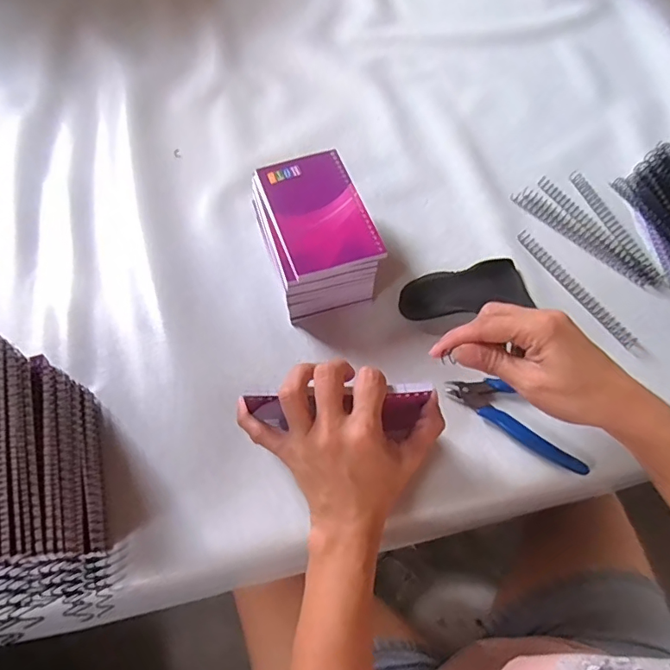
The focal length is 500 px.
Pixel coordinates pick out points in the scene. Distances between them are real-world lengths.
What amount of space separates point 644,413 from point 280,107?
0.50m

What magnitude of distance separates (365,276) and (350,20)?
444mm

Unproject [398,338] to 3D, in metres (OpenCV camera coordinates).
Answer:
(0.058, 0.004, 0.454)

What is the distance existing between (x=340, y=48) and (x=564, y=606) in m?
0.69

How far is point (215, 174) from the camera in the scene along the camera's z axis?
547 mm

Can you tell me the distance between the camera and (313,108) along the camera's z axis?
23.37 inches

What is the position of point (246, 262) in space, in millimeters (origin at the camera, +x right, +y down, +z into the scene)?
(-87, -71, 490)

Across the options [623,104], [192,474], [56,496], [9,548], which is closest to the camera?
[9,548]

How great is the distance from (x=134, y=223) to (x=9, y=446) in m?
0.29

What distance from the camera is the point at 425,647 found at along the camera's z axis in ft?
1.61

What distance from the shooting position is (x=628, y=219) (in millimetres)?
511

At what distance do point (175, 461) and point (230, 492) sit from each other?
52 millimetres

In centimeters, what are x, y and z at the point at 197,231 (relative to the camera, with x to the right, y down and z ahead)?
(-14.0, -10.5, 50.9)

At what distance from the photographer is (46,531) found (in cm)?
28.8

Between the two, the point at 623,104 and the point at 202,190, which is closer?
the point at 202,190

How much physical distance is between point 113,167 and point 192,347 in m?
0.25

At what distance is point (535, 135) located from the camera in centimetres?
58.0

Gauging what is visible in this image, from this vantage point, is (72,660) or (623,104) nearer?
(623,104)

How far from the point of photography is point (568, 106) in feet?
1.98

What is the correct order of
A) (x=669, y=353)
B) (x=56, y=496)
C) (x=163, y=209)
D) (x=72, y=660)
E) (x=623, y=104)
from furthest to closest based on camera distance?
(x=72, y=660) → (x=623, y=104) → (x=163, y=209) → (x=669, y=353) → (x=56, y=496)

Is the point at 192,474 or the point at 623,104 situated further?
the point at 623,104

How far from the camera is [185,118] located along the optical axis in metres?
0.58

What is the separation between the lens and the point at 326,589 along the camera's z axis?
32.2cm
